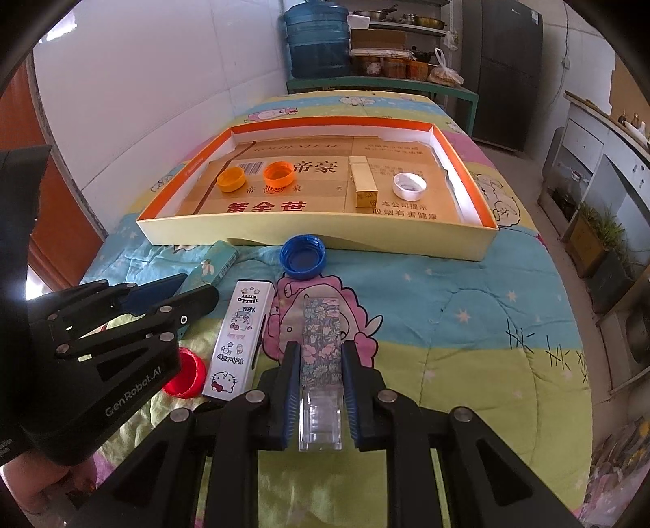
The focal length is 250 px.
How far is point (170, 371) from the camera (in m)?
0.087
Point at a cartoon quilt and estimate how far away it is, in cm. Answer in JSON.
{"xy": [467, 325], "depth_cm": 13.5}
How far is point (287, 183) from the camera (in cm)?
22.5
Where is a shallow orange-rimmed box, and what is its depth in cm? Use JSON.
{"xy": [317, 235], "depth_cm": 17.0}
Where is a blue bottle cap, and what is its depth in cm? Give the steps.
Location: (302, 257)
Edge pixels: (279, 257), (325, 257)
Size in the image = 325 - 279 = 46 px
Real size: about 3.1 cm
Depth = focal length * real size / size in the image = 250 * 3.1 / 46 = 16.8 cm
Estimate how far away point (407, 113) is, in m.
0.396
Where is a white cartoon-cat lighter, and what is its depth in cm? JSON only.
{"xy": [239, 341], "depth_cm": 13.1}
